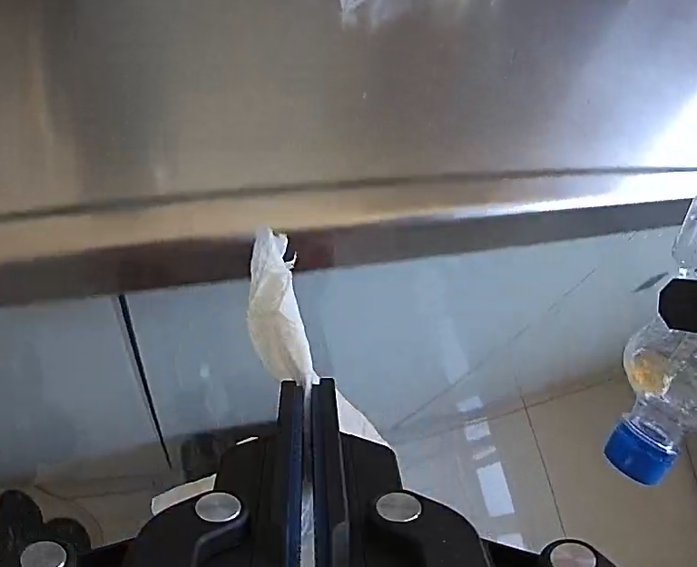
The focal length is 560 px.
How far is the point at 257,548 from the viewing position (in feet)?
0.245

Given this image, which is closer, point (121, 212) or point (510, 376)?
point (121, 212)

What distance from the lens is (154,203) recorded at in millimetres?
210

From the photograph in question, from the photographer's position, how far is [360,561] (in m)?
0.074

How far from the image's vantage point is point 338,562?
0.073m

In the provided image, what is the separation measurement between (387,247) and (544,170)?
0.098m

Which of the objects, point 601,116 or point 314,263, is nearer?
point 314,263

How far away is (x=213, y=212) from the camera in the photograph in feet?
0.705

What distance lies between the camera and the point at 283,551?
74 millimetres

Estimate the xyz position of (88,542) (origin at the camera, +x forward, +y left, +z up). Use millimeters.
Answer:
(803, 432, -448)

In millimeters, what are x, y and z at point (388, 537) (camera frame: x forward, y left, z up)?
(76, -6, -37)

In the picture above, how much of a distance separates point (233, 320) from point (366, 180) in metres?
0.139

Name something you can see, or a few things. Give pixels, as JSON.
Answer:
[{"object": "crumpled white paper towel", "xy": [278, 308]}]

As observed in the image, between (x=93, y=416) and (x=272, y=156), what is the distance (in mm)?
350

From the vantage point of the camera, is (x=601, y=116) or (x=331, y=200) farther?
(x=601, y=116)

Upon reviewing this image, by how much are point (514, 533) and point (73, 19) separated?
109.8 cm

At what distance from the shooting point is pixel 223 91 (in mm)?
246

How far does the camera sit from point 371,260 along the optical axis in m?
0.257
